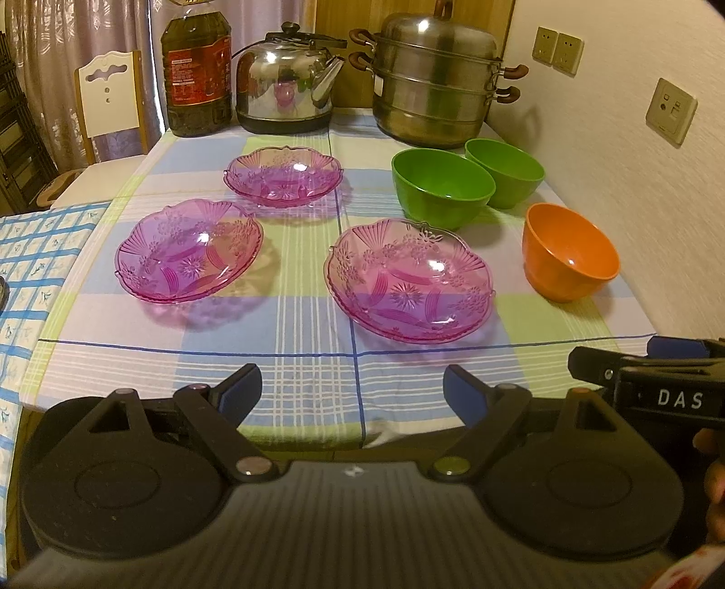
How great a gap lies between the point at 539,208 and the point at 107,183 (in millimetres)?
1511

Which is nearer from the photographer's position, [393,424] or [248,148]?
[393,424]

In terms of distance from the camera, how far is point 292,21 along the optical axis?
122.2cm

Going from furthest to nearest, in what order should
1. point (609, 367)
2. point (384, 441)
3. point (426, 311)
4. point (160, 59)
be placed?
point (160, 59), point (426, 311), point (384, 441), point (609, 367)

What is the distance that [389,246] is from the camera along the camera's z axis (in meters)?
0.416

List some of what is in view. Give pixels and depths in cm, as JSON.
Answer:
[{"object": "orange bowl", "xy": [569, 252], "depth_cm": 42.7}, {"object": "checked cloth", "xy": [313, 363], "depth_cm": 31.9}]

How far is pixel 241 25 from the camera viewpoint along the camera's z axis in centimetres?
121.8

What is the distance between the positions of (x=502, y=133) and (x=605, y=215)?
17.16 inches

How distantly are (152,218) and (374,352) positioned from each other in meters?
0.332

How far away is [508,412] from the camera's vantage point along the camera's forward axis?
7.9 centimetres

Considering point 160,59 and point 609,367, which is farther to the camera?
point 160,59

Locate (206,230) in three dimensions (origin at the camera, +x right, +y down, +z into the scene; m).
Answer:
(-0.197, -0.076, 0.421)

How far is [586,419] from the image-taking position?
0.074 m

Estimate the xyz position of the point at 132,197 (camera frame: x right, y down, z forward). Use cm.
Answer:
(-38.2, -15.4, 48.1)

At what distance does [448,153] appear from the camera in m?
0.491

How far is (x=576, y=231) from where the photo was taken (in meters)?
0.416

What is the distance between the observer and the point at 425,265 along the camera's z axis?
0.412m

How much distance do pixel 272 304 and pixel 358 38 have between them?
62.5 cm
